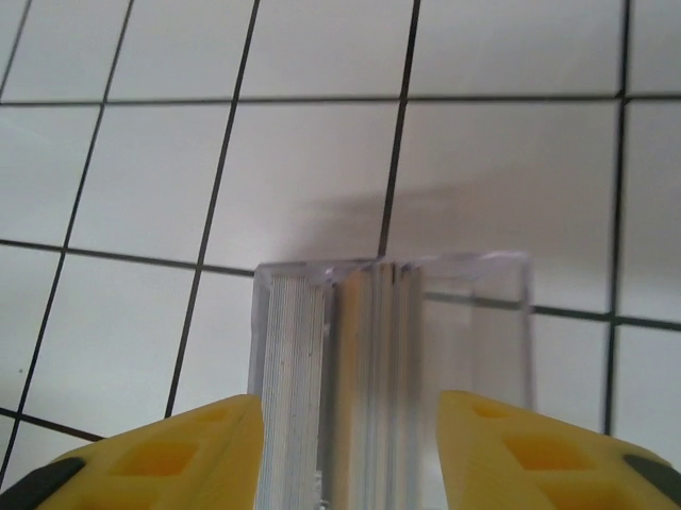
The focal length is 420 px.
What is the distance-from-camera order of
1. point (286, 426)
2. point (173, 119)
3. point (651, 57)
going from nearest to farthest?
point (286, 426) < point (651, 57) < point (173, 119)

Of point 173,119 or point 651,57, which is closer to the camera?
point 651,57

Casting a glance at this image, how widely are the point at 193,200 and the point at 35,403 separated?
15.0 cm

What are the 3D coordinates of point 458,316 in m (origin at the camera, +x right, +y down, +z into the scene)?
(0.053, 0.025, 0.188)

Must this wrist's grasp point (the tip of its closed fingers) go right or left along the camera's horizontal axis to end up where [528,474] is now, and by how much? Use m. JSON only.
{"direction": "right", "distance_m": 0.024}

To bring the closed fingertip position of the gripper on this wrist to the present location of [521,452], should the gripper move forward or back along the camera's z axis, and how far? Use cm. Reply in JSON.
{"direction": "back", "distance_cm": 2.3}

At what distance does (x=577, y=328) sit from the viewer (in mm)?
174

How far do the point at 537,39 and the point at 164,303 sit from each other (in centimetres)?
23.6

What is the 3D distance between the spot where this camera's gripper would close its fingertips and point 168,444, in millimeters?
39

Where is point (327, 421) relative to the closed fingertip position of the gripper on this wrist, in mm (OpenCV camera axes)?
(-6, 20, 47)

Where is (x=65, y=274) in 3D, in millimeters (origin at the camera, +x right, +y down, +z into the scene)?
(-168, 9, 255)

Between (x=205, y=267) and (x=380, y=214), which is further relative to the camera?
(x=205, y=267)

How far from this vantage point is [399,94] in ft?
0.716

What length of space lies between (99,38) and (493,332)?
31.7 cm

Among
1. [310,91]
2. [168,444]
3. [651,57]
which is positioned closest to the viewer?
[168,444]

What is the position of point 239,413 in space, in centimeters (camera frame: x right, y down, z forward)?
(-1.9, 2.9, 7.9)

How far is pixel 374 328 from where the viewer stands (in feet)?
0.470

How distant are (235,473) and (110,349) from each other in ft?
0.645

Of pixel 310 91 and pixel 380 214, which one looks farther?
pixel 310 91

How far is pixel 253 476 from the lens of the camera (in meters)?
0.087

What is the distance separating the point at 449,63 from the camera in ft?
0.701

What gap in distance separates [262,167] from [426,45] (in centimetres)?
10.8

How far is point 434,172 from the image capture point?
205mm

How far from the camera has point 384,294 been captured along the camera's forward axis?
0.473ft

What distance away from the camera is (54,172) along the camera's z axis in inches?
10.84

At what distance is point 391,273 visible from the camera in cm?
14.4
